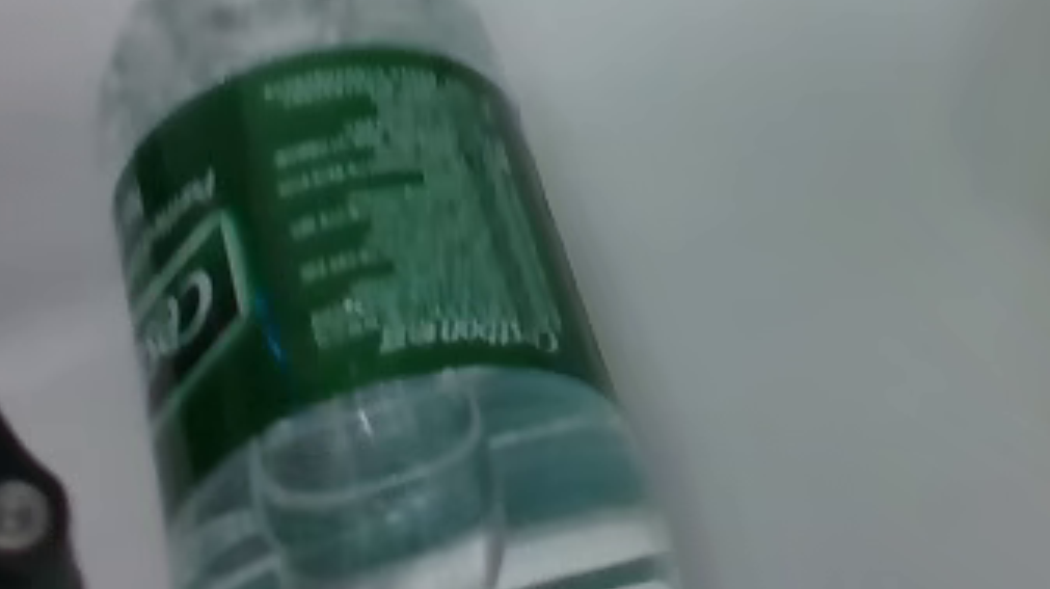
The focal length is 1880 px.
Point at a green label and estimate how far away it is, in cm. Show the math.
Pixel: (338, 229)
Edge pixels: (131, 309), (540, 199)
Apparent span = √((540 − 131)² + (309 − 199)²) = 424 px
Actual span ≈ 5.5 cm
Distance from the camera = focal length × actual span / apparent span = 1880 × 5.5 / 424 = 24.4 cm
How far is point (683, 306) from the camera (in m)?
0.292
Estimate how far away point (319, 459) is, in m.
0.217
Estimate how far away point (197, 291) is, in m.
0.236
